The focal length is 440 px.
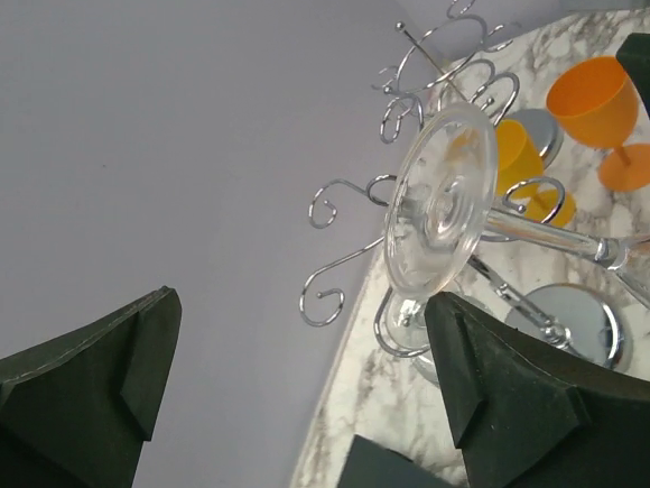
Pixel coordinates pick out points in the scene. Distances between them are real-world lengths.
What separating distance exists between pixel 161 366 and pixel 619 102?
52.8 cm

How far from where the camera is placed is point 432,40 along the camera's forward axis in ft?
3.311

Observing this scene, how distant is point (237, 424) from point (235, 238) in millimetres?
299

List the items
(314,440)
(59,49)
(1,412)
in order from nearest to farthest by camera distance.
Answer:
1. (1,412)
2. (59,49)
3. (314,440)

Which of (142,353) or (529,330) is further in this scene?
(529,330)

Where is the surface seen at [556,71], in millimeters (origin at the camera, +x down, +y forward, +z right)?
(-299, 759, 402)

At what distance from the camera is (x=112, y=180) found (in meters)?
0.588

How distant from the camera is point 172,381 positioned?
61.1cm

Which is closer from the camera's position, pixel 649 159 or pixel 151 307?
pixel 151 307

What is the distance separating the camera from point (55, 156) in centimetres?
54.5

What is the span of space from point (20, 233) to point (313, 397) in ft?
1.729

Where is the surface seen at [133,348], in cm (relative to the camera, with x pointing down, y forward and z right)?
(2.8, 11.5, -5.0)

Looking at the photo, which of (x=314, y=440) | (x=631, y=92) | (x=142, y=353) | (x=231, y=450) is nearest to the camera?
(x=142, y=353)

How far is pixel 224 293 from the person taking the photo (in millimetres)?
690

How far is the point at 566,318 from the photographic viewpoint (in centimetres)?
54.7

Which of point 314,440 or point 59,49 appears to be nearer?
point 59,49

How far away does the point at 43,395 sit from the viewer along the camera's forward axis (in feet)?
0.256

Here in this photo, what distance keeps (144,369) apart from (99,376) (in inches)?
0.97

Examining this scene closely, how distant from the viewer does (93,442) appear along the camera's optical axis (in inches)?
3.74

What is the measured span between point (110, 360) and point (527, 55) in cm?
92.9

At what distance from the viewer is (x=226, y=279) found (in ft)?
2.273

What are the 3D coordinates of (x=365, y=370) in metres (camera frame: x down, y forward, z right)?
(0.217, 0.750, 0.070)

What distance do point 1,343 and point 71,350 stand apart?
54.0 centimetres
